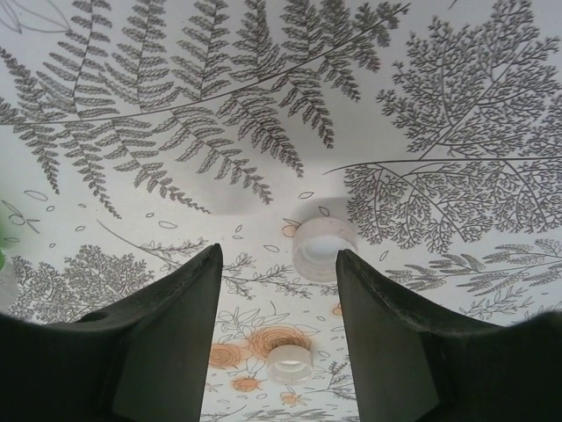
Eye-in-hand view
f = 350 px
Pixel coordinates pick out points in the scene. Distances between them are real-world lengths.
distance from point (x=167, y=47) to point (x=290, y=401) is roughly 253mm
Along the camera's viewing axis, point (x=444, y=19) is 113mm out.
From the camera, point (x=233, y=335) is more distant than point (x=28, y=200) by 57mm.
Comparing how far point (x=290, y=401) and point (x=332, y=90) are from the camera, the farther is point (x=290, y=401).
Of point (x=167, y=47) and point (x=304, y=198), the one farther from the camera is point (x=304, y=198).
The actual distance between point (x=233, y=335) and point (x=332, y=90) is close to 158mm.
